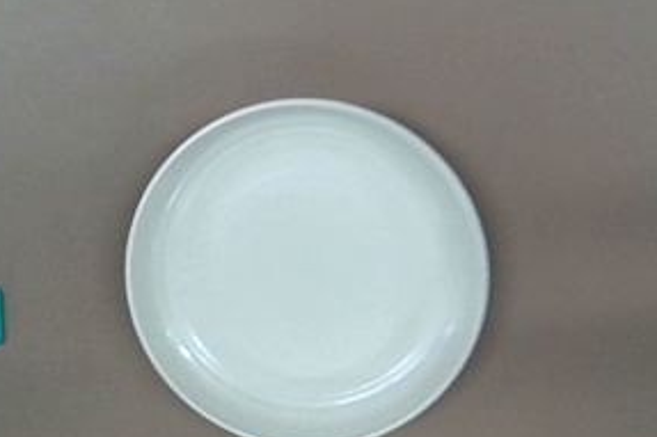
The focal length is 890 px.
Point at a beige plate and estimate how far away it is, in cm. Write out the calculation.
Position in the image: (305, 273)
Edge pixels: (180, 147), (436, 402)
Span in the image = sqrt((436 - 180)**2 + (402 - 147)**2) = 361 px
True span ~ 19.9 cm
Distance from the camera = focal length * true span / span in the image = 890 * 19.9 / 361 = 49.1 cm
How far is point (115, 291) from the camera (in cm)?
51.4
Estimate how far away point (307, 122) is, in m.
0.480
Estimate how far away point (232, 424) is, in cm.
50.3
